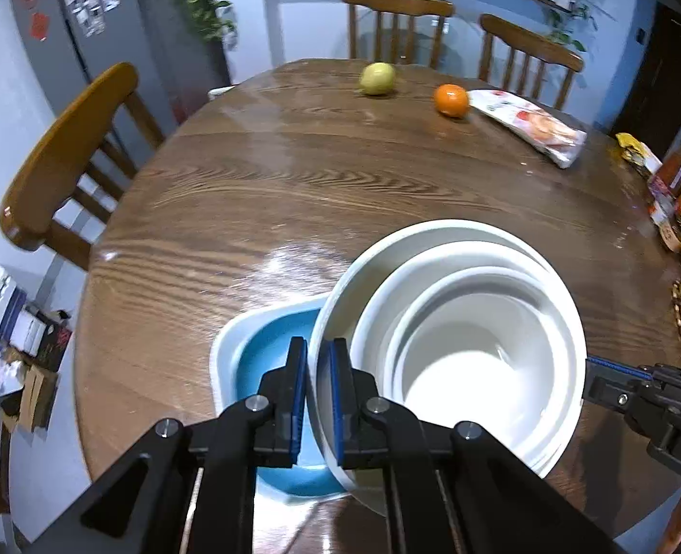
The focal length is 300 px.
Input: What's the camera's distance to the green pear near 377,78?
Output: 0.396 m
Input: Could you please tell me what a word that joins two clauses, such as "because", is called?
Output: It is called a conjunction.
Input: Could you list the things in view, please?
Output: Table, chairs, white bowls, blue container, fruit, packets, plants, gripper
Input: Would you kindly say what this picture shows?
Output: It shows a robot gripper at a stack of white bowls over a wooden table, with fruit and packets further back.
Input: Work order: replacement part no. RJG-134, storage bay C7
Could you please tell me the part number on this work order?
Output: The part number is RJG-134.
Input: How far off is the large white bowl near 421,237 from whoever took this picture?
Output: 0.136 m
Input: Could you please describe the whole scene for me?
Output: A brown wooden table with wooden chairs around it stands in a room with pale walls. Black gripper jaws are at the rim of a stack of nested white bowls, beside a blue container with a pale rim. Toward the far side of the table are a yellow-green fruit, an orange fruit and some packets.
